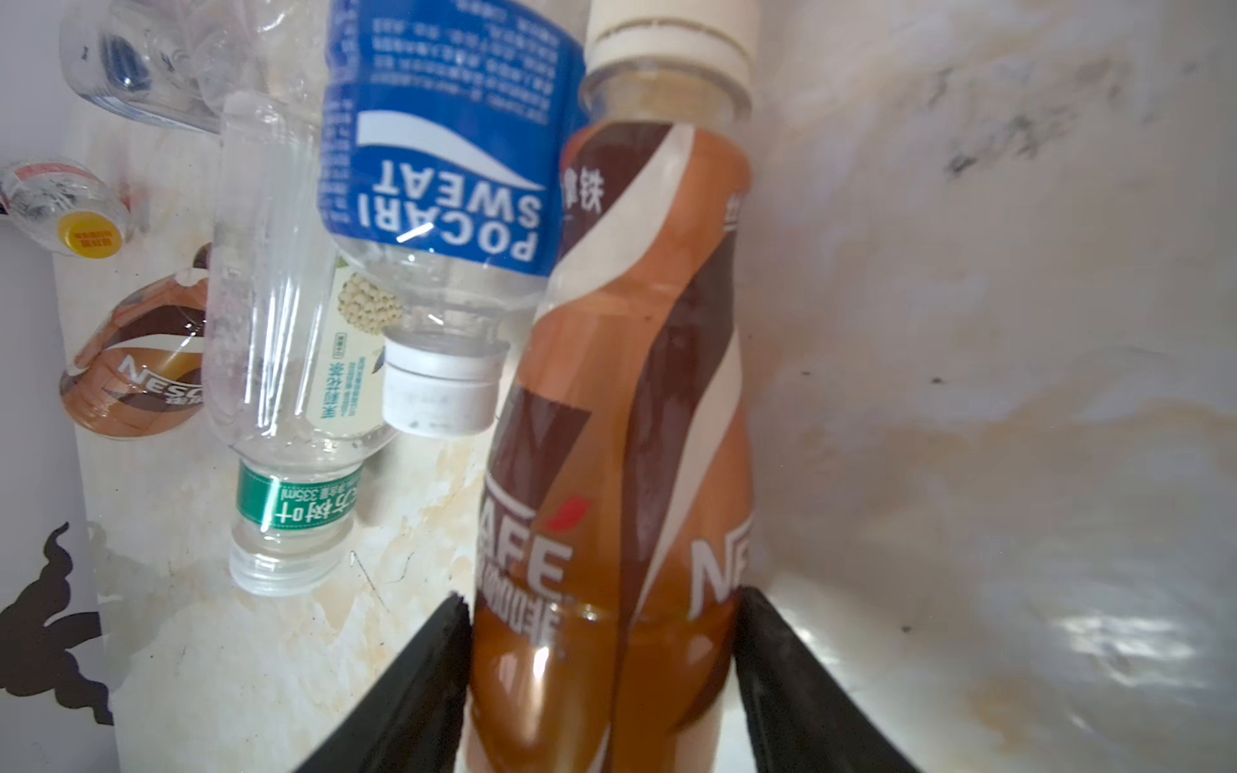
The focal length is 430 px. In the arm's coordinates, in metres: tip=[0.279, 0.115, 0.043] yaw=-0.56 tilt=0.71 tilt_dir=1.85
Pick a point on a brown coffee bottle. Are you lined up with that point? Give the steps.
Brown coffee bottle: pixel (622, 402)
Going straight down, the gripper lands at: (605, 618)
Gap right in the image: about 0.014 m
Gap up in the image: about 0.047 m
Image right, in the arm's axes = (cos(yaw), sin(yaw)) = (cos(-0.56), sin(-0.56)) = (0.847, -0.531)
Image up, in the arm's axes = (-sin(yaw), cos(yaw)) = (0.531, 0.847)
Move = gap right * image right + gap up * image up = 0.014 * (0.847, -0.531) + 0.047 * (0.531, 0.847) = (0.037, 0.032) m
Goal = tip + move = (0.279, 0.115) + (0.037, 0.032) = (0.316, 0.147) m
Length of the move = sqrt(0.037^2 + 0.032^2) = 0.049 m
Lined up (within 0.02 m)? 0.049 >= 0.02, so no
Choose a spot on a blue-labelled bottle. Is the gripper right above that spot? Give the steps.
Blue-labelled bottle: pixel (455, 154)
Going straight down, the gripper lands at: (605, 618)
Gap right in the image: about -0.019 m
Gap up in the image: about 0.090 m
Image right, in the arm's axes = (cos(yaw), sin(yaw)) = (cos(-0.56), sin(-0.56)) = (0.847, -0.531)
Image up, in the arm's axes = (-sin(yaw), cos(yaw)) = (0.531, 0.847)
Move = gap right * image right + gap up * image up = -0.019 * (0.847, -0.531) + 0.090 * (0.531, 0.847) = (0.032, 0.086) m
Goal = tip + move = (0.279, 0.115) + (0.032, 0.086) = (0.311, 0.201) m
Length of the move = sqrt(0.032^2 + 0.086^2) = 0.092 m
Lined up (within 0.02 m)? 0.092 >= 0.02, so no
